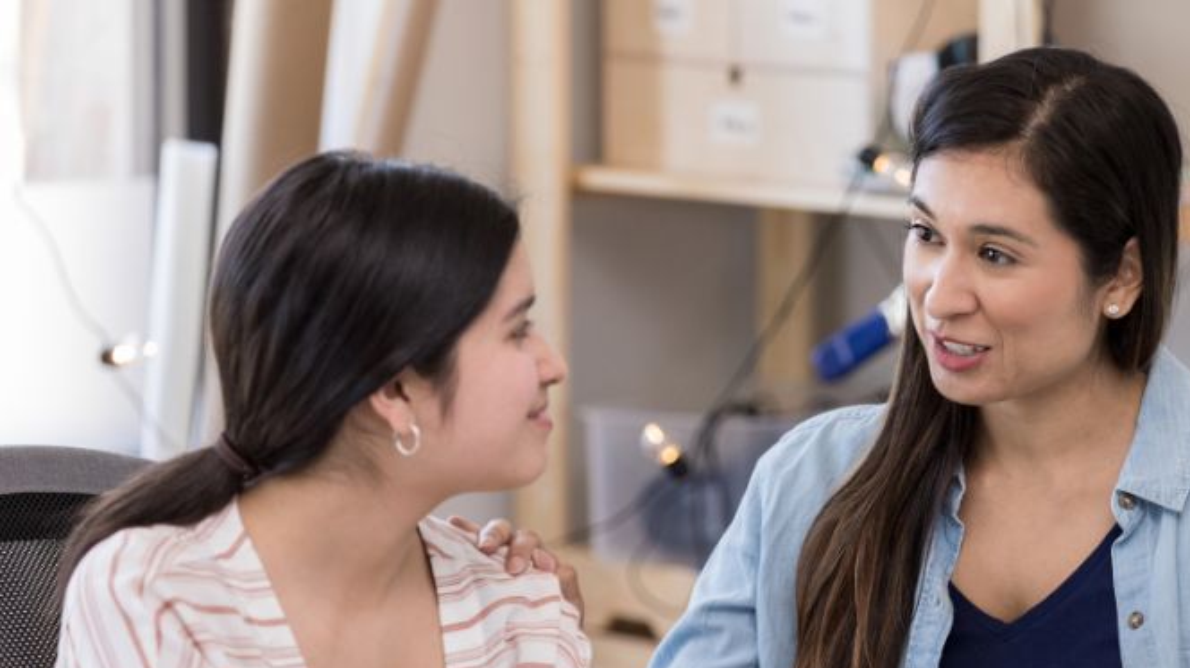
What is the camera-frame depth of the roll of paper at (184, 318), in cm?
410.3
